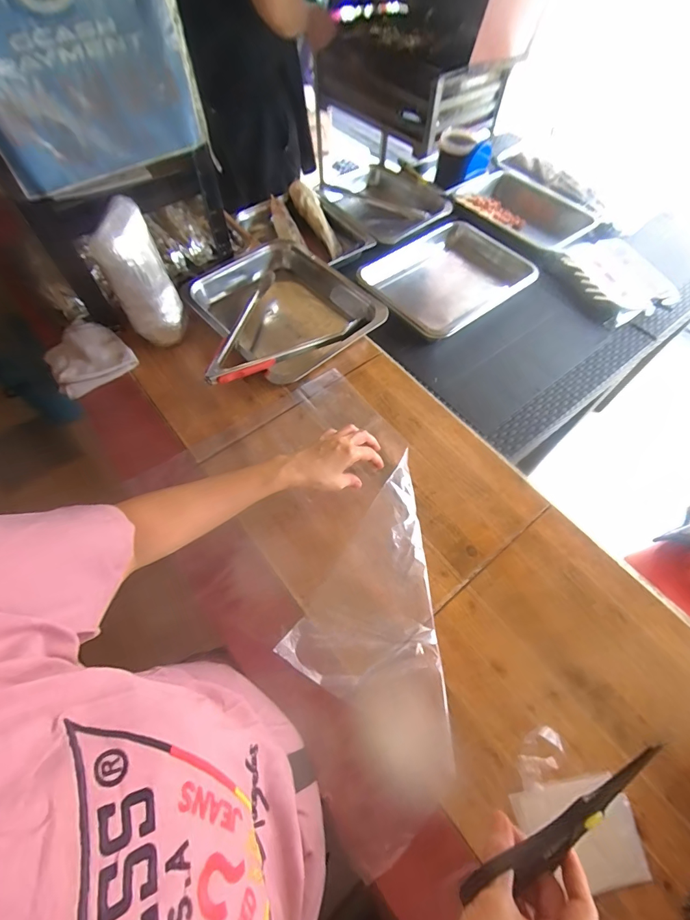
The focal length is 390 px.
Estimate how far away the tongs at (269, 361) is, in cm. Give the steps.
Edge pixels: (273, 270), (208, 382)
True size ≈ 24.1 cm
Size in the image = √((273 − 208)² + (382 − 270)²) = 129 px
Distance = focal length × true size ÷ size in the image = 390 × 24.1 ÷ 129 = 72.9 cm
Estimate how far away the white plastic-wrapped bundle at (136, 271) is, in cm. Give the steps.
Edge pixels: (110, 201), (176, 345)
True size ≈ 27.1 cm
Size in the image = √((176 − 110)² + (345 − 201)²) = 158 px
Distance = focal length × true size ÷ size in the image = 390 × 27.1 ÷ 158 = 66.9 cm
